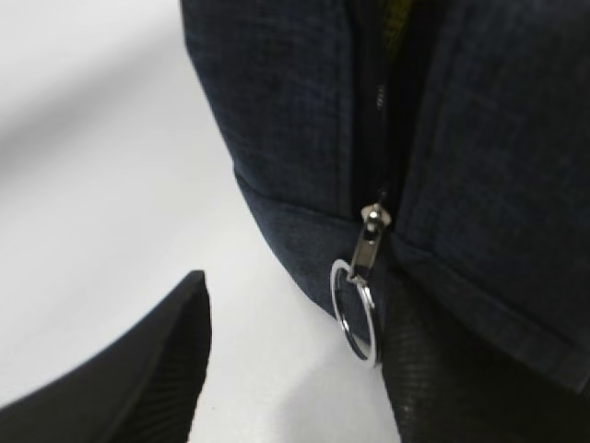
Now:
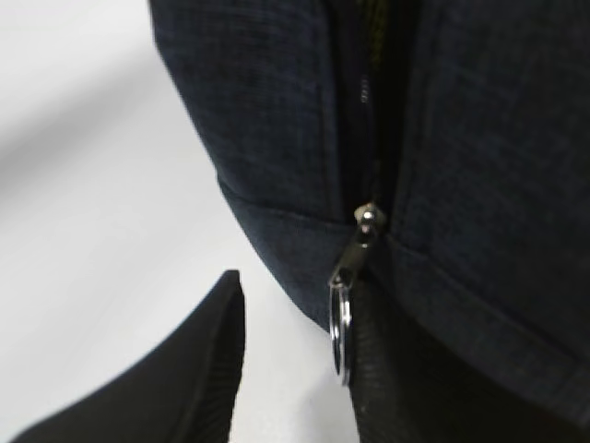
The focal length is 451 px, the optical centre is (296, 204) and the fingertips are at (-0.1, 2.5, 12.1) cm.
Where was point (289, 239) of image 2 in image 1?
[298, 231]
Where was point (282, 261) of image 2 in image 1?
[290, 251]
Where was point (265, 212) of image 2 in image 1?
[278, 206]
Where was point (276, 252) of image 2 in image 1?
[285, 242]
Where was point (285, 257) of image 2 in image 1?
[293, 247]
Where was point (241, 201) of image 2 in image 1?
[255, 195]
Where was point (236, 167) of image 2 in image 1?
[254, 163]
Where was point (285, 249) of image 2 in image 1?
[294, 240]
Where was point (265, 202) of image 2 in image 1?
[278, 197]
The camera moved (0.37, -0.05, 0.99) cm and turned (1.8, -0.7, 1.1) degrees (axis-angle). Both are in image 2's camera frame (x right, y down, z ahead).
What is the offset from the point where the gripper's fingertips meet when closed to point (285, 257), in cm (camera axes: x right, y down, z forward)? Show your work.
Match in image 1: (293, 247)
Lens distortion: small
With the camera's turn undone = (293, 247) rotated by (-1.8, 0.7, -1.1) degrees = (299, 261)
Shift in x = 299 - 285 = 14 px
Pixels from centre = 299 - 296 = 3 px
Depth = (focal length × move right - pixels from centre × move ahead) / shift = (451 × 0.37 - 3 × 0.99) / 14 = (166.87 - 2.97) / 14 = 163.9 / 14 = 11.7 cm
Right of the camera = (x - centre x) × depth / focal length = (285 - 296) × 11.7 / 451 = -0.3 cm
Down from the camera = (y - centre y) × depth / focal length = (257 - 204) × 11.7 / 451 = 1.4 cm
From the fingertips = (right, down, depth) - fingertips = (-0.3, 1.4, 11.7) - (-0.1, 2.5, 12.1) = (-0.2, -1.1, -0.4) cm
If I closed now, would that point be between the fingertips? maybe
